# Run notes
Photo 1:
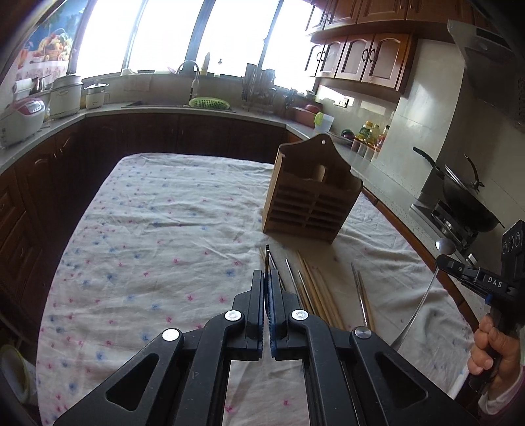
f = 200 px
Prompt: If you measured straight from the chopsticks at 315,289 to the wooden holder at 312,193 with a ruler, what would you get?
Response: Best guess: 14.6 cm.

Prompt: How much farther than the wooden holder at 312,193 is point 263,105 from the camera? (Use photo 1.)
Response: 114.3 cm farther.

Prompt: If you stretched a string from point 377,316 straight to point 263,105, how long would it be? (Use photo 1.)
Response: Straight line: 165.1 cm.

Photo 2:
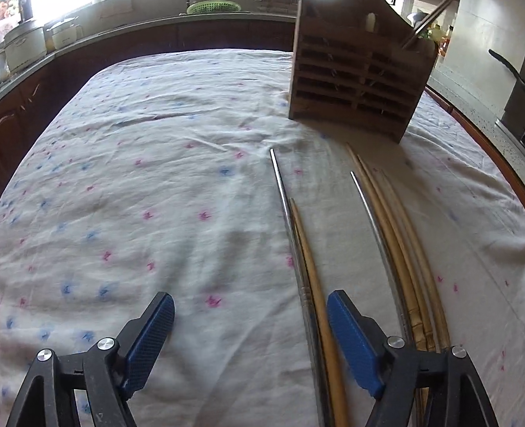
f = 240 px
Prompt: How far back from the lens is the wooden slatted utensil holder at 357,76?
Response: I'd estimate 19.9 cm.

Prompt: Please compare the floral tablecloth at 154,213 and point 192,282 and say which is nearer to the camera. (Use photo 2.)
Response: It looks like point 192,282 is nearer.

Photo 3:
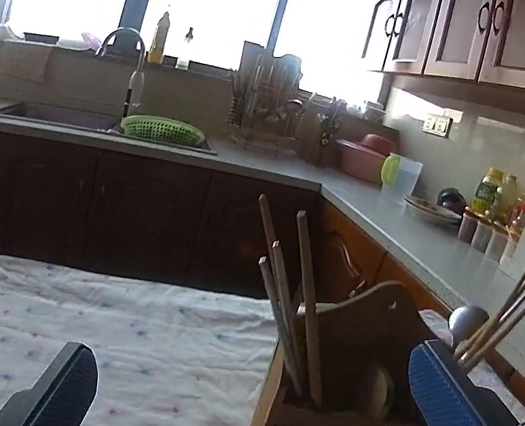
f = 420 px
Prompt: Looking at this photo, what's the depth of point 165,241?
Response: 128.7 cm or so.

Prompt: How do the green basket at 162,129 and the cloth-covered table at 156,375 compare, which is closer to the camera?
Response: That's the cloth-covered table.

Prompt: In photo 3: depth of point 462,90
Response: 127.7 cm, roughly.

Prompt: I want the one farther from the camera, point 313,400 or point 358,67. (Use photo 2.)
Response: The more distant is point 358,67.

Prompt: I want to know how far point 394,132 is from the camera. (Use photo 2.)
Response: The camera is 24.2 cm from point 394,132.

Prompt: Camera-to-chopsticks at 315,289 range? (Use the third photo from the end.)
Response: I'd estimate 27.5 cm.

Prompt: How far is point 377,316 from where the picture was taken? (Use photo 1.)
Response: 25.7 cm from the camera.

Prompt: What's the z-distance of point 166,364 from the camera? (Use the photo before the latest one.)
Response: The depth is 9.2 cm.

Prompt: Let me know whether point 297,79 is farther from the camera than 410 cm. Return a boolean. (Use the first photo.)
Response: False

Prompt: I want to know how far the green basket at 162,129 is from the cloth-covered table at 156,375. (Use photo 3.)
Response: 102.5 cm or so.

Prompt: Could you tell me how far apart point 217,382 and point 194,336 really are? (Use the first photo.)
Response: My estimate is 2.7 cm.

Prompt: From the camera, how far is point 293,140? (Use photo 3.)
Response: It's roughly 166.8 cm from the lens.

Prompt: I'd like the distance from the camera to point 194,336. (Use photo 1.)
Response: Somewhere near 6.9 cm.

